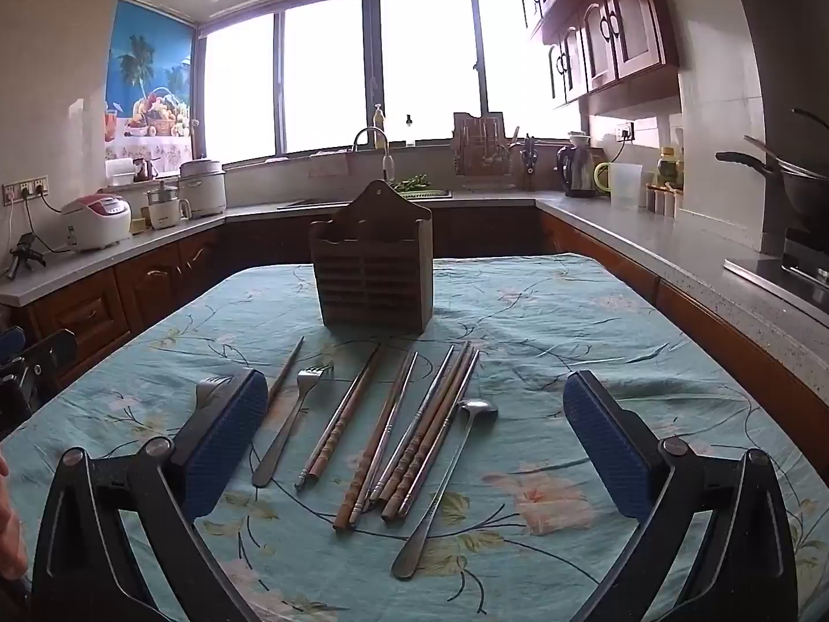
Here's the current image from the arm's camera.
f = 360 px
Input: A robot must reject the incorrect claim about distance to the camera. Which does it reject: the rice cooker @ (x=199, y=175) is nearer or the wooden utensil block @ (x=372, y=256) is nearer?
Output: the rice cooker is nearer
Input: Would a stick that only spans the distance from the camera to the rice cooker @ (x=199, y=175) be long enough to touch the wooden utensil block @ (x=372, y=256) from the camera?
Output: yes
Input: From the camera's view, does putting your hand on the left side of the rice cooker @ (x=199, y=175) and pushing move the rice cooker @ (x=199, y=175) toward the wooden utensil block @ (x=372, y=256)?
Output: yes
Input: Would a hand coming straight in from the right edge of the frame pass the wooden utensil block @ (x=372, y=256)'s horizontal position before reaching the rice cooker @ (x=199, y=175)'s?
Output: yes
Input: If the photo were flipped upside down, which of the fork @ (x=308, y=378) or the rice cooker @ (x=199, y=175) would end up nearer the bottom edge?
Output: the rice cooker
Input: Cutting away the image from the top down, is the fork @ (x=308, y=378) gone before the rice cooker @ (x=199, y=175)?
Output: no
